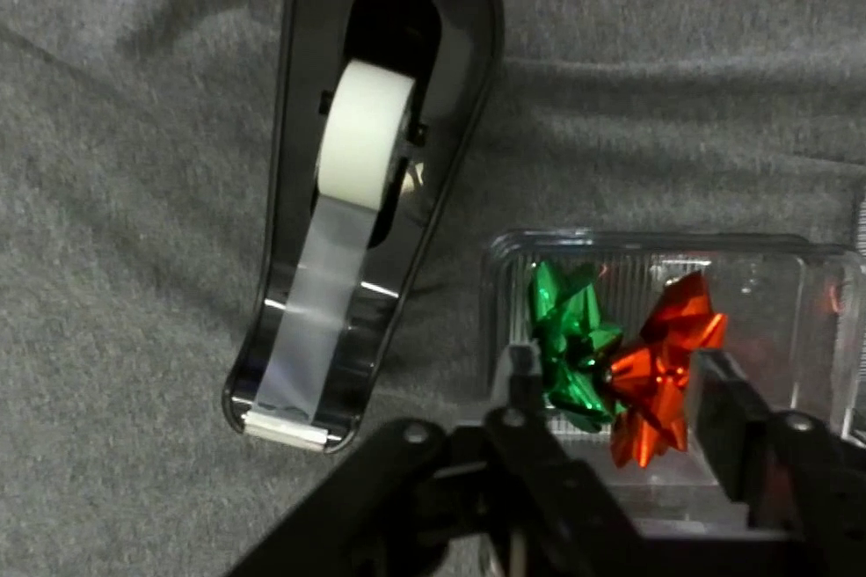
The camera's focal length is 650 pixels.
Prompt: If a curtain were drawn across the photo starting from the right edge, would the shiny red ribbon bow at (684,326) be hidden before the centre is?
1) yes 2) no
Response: 1

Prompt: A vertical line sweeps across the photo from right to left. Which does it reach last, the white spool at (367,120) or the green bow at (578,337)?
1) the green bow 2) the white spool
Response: 2

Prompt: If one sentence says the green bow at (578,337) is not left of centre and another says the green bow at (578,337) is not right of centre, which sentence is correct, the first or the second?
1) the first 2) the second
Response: 1

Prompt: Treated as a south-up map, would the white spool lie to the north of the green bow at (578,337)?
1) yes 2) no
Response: 2

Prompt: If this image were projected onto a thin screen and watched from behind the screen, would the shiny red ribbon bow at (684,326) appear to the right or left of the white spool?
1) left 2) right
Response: 1

